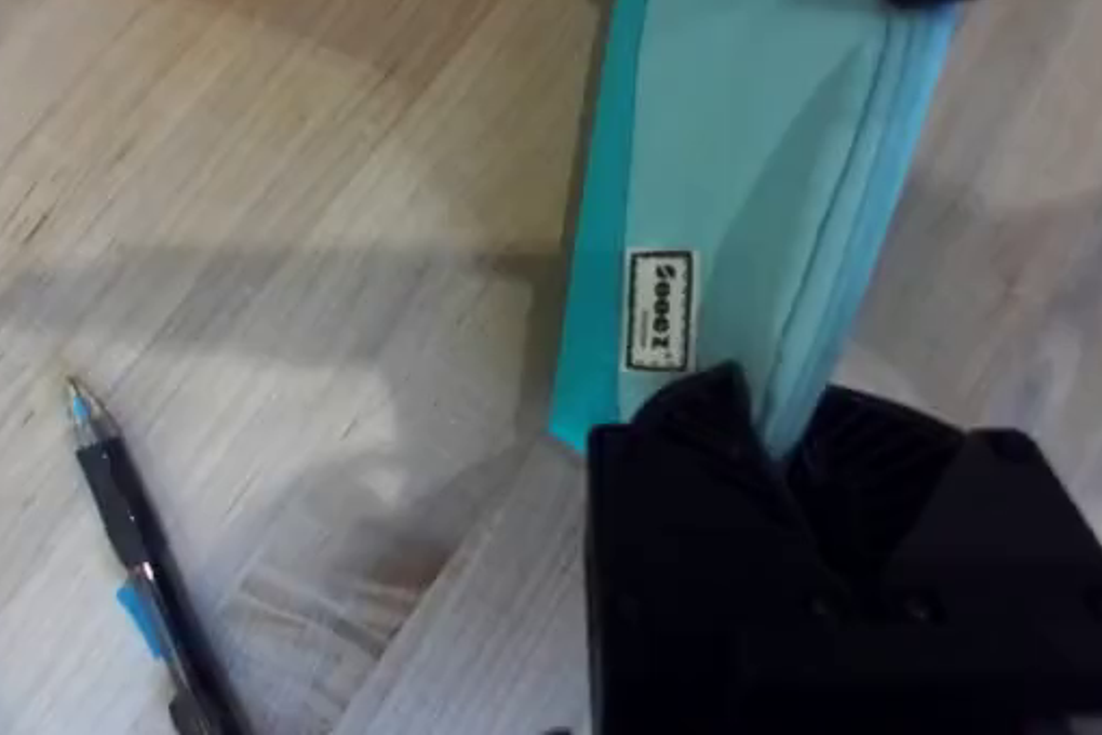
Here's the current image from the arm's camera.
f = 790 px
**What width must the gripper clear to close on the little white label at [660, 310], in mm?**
My estimate is 18 mm.

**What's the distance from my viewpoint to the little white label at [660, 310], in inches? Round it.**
8 in or so.

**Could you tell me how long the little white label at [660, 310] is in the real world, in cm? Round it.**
About 3 cm.

